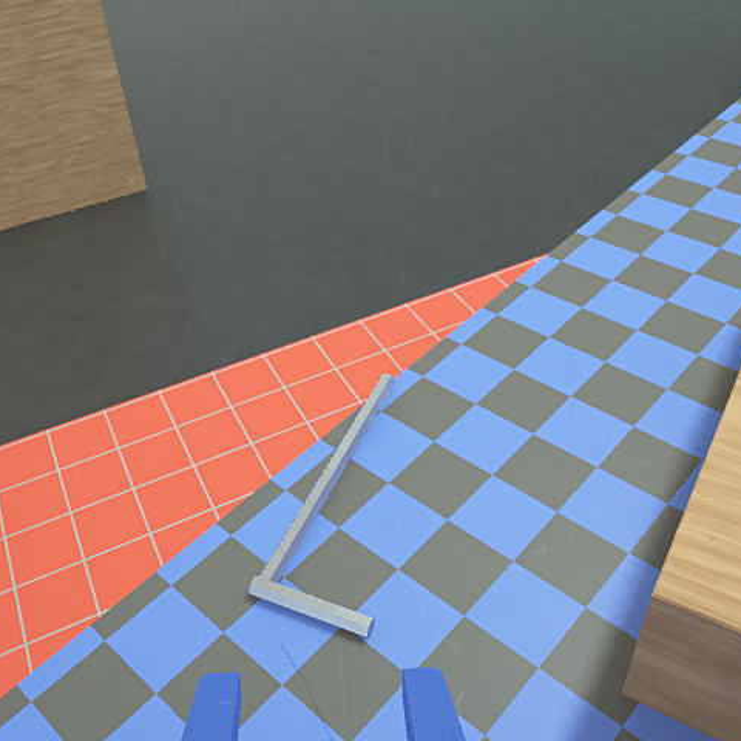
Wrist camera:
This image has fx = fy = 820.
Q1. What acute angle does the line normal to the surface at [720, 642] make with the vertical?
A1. 90°

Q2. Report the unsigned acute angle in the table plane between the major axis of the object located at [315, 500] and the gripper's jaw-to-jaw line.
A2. 64°

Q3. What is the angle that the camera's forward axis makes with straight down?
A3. 49°

